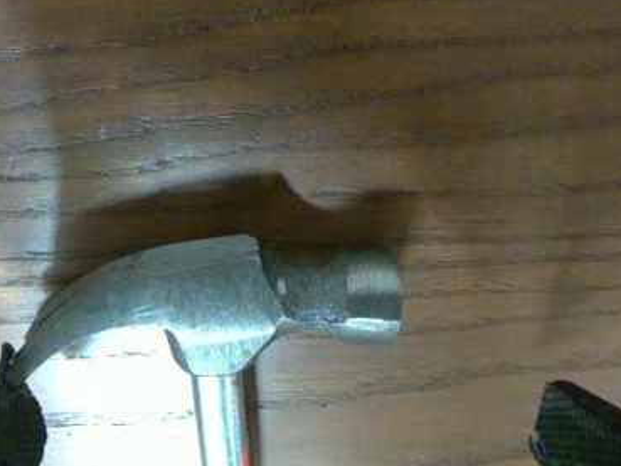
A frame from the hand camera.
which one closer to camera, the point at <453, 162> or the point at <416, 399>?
Out of the point at <453, 162> and the point at <416, 399>, closest to the camera is the point at <453, 162>.

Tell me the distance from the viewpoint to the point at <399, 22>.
The camera is separated from the point at <399, 22> by 3.2 inches.

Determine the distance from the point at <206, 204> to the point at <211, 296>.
The point at <211, 296> lies at a distance from the point at <206, 204> of about 0.7 inches.

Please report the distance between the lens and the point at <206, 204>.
Seen from the camera, the point at <206, 204> lies at a depth of 3.7 inches.

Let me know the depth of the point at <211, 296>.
As far as I can tell, the point at <211, 296> is 3.4 inches from the camera.

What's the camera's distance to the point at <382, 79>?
In camera coordinates, the point at <382, 79> has a depth of 3.4 inches.

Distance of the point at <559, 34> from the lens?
As far as I can tell, the point at <559, 34> is 3.3 inches from the camera.

